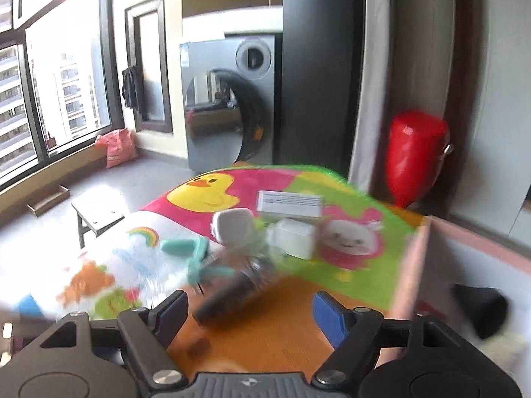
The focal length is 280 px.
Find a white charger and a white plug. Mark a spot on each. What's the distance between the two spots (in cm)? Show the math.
White charger: pixel (293, 239), depth ≈ 29.3 cm
White plug: pixel (233, 226), depth ≈ 30.5 cm
Offset in the image plane ≈ 6.5 cm
Depth offset = 30.5 − 29.3 = 1.2 cm
Total distance = √(offset in the image plane² + depth offset²) = √(6.5² + 1.2²) = 6.6 cm
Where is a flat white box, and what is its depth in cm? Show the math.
Pixel: (289, 203)
Edge pixels: (257, 202), (322, 207)
Apparent span = √((322 − 257)² + (207 − 202)²) = 65 px
Physical span ≈ 7.0 cm
Distance from the camera = focal length × physical span ÷ apparent span = 280 × 7.0 ÷ 65 = 30.2 cm
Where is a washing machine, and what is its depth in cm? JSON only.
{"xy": [231, 116], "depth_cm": 121.6}
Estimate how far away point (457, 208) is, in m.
1.293
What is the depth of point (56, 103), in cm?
153.8
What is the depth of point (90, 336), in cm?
6.8
